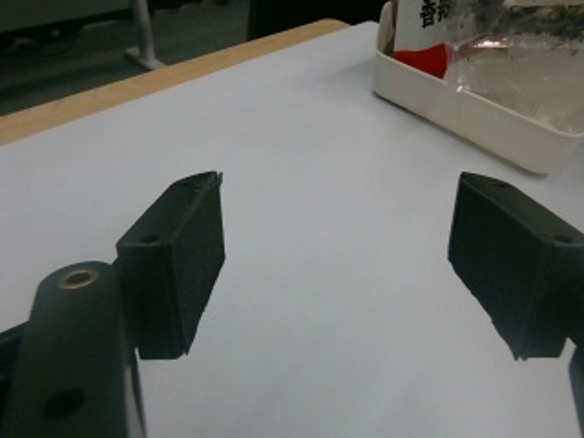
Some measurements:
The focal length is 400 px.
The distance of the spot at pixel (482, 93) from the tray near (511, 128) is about 14.5 cm.
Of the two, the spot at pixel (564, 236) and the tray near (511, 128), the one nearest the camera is the spot at pixel (564, 236).
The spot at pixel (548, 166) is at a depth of 35.1 cm.
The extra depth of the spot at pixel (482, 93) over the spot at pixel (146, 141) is 12.7 cm.
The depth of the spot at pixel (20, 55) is 177.4 cm.
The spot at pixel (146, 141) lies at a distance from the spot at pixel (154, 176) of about 4.9 cm.
